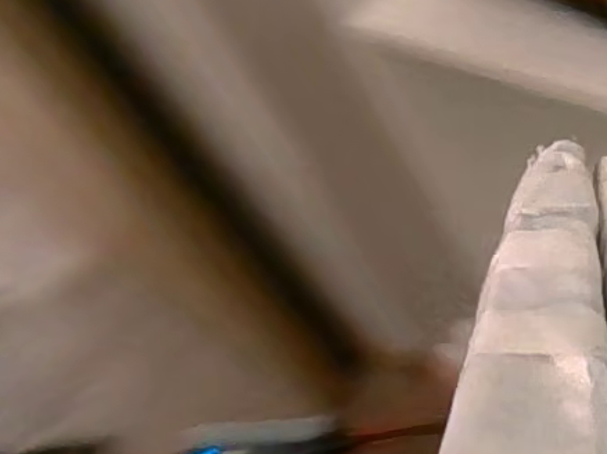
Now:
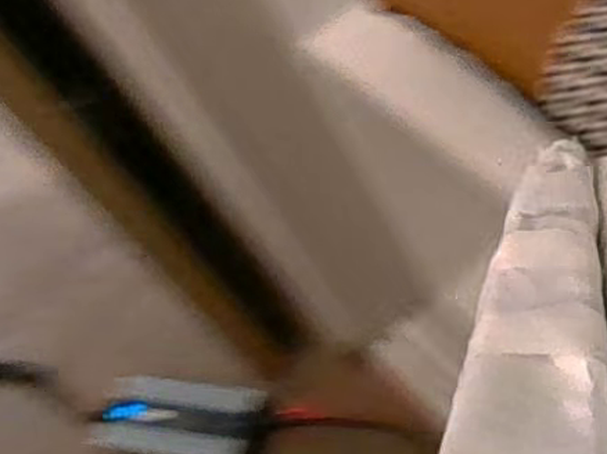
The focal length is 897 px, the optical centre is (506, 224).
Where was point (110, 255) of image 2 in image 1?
[155, 321]
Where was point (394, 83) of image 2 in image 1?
[445, 34]
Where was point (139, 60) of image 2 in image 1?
[199, 51]
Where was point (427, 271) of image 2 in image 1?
[482, 262]
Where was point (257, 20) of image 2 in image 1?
[303, 5]
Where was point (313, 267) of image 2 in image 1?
[375, 262]
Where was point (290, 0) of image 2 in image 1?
out of view
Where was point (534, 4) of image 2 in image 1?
out of view
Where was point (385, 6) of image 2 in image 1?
out of view
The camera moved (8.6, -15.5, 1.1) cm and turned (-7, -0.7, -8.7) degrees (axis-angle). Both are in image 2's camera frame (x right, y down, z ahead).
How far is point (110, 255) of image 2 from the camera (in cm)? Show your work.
In image 1: (155, 321)
Lens distortion: small
Without the rotation = (155, 321) rotated by (7, 0.7, 8.7) degrees = (166, 158)
Shift in y = 158 - 255 = -97 px
Pixels from centre = 158 - 224 = -66 px
Depth = (focal length * move down - pixels from centre * move ahead) / shift = (897 * (-15.5) - (-66) * 1.1) / (-97) = (-13903.5 - (-72.6)) / (-97) = -13830.9 / (-97) = 142.6 cm
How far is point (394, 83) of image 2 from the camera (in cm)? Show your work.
In image 1: (445, 34)
Lens distortion: small
Without the rotation = (445, 34) rotated by (7, 0.7, 8.7) degrees = (493, -90)
Shift in y = -90 - 83 = -173 px
Pixels from centre = -90 - 224 = -314 px
Depth = (focal length * move down - pixels from centre * move ahead) / shift = (897 * (-15.5) - (-314) * 1.1) / (-173) = (-13903.5 - (-345.4)) / (-173) = -13558.1 / (-173) = 78.4 cm
